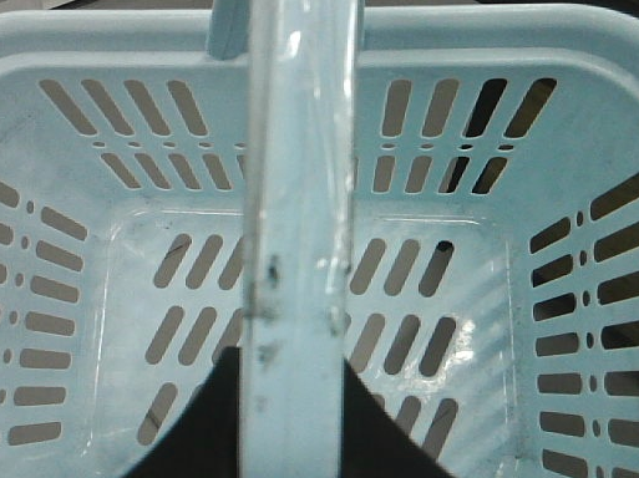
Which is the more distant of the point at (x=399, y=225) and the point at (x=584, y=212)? The point at (x=399, y=225)
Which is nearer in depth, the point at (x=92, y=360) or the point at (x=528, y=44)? The point at (x=528, y=44)
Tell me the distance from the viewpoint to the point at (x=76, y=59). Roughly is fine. 22 centimetres
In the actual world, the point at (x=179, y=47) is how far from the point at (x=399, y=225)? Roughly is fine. 16 centimetres
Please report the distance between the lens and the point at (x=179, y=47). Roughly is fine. 21 centimetres
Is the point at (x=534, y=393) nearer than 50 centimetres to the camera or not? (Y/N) Y
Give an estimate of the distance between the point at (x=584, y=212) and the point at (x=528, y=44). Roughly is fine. 8 centimetres
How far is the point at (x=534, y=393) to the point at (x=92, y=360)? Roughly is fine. 22 centimetres
